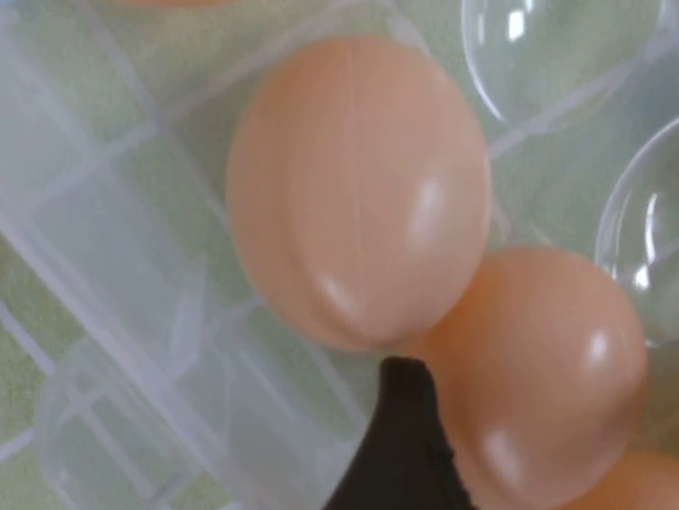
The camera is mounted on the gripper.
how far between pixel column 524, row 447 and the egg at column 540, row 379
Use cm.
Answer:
1.2 centimetres
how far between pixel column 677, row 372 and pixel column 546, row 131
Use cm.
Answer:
6.4 centimetres
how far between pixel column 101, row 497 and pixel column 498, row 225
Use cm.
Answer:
10.6 centimetres
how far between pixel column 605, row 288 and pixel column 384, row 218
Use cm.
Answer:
4.4 centimetres
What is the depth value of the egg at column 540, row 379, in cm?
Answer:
11.7 centimetres
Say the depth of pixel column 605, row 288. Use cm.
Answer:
12.5 centimetres
